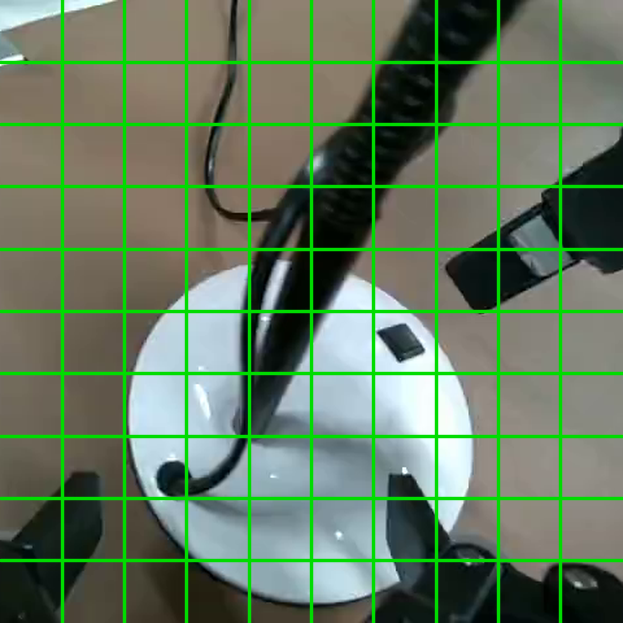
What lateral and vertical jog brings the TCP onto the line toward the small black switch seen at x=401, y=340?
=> Right 6.3cm / up 3.2cm.
